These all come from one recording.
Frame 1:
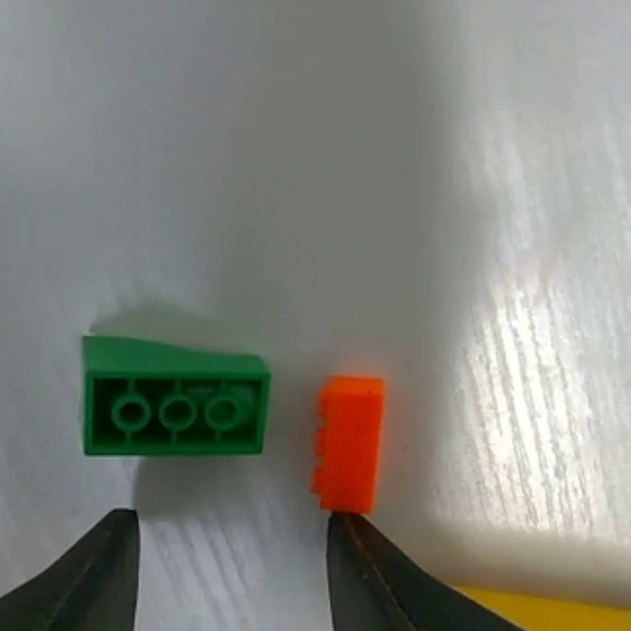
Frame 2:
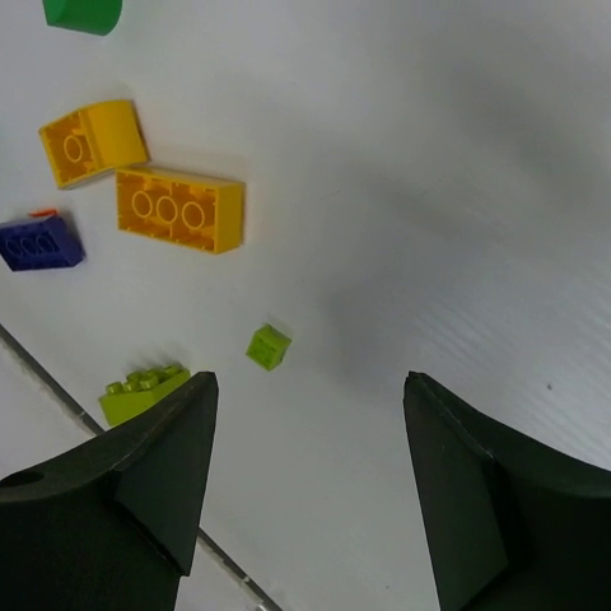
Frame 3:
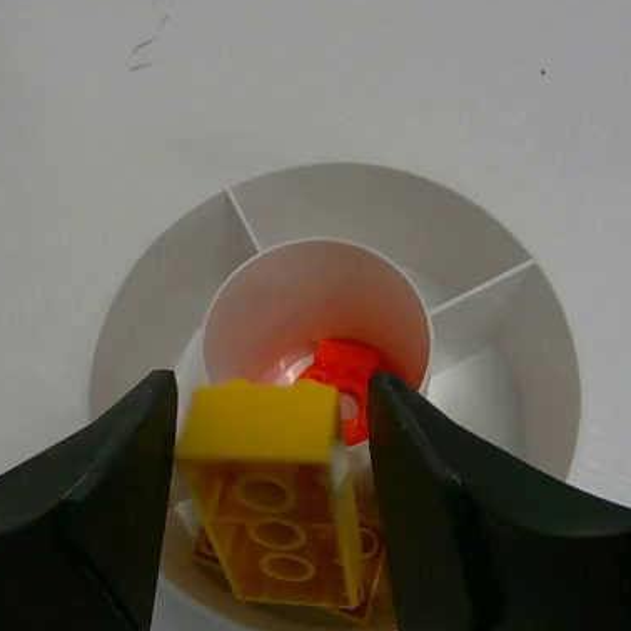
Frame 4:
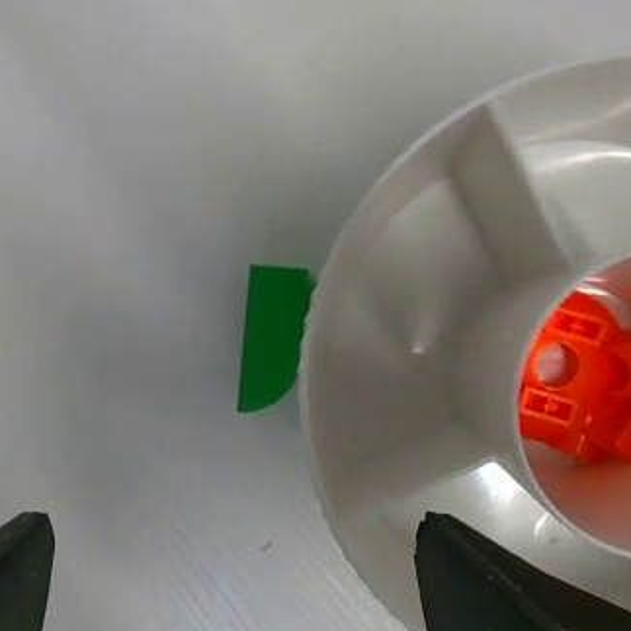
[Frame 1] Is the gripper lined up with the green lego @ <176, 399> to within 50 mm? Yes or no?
Yes.
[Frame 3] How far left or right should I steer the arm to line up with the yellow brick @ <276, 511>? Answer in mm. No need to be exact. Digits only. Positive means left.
-1
